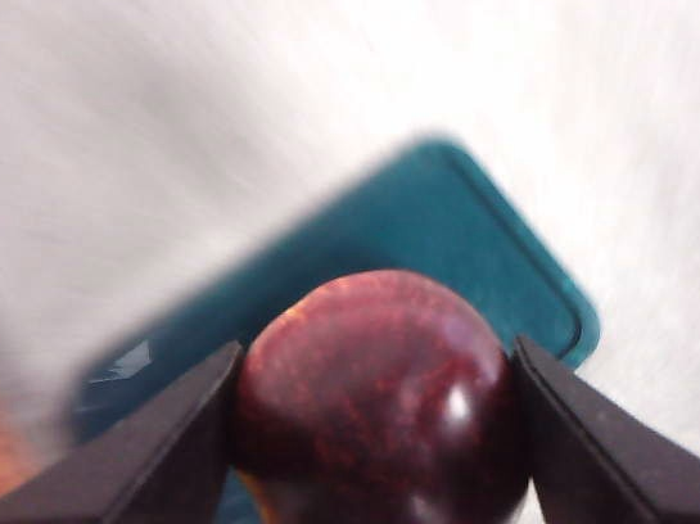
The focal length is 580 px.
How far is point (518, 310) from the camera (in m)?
0.35
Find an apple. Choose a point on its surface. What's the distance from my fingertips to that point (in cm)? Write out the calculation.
Where the fingertips would meet: at (384, 356), depth ≈ 12.3 cm
Apple: at (376, 409), depth ≈ 9.5 cm
Forward = object depth - fingertip depth = 9.5 - 12.3 = -2.8 cm
Right of the fingertips ≈ -0.1 cm
Down from the fingertips ≈ 0.2 cm
Straight-line distance = √(forward² + right² + down²) = √((-2.8)² + (-0.1)² + 0.2²) = 2.8 cm
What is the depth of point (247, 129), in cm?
35.7
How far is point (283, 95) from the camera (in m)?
0.37
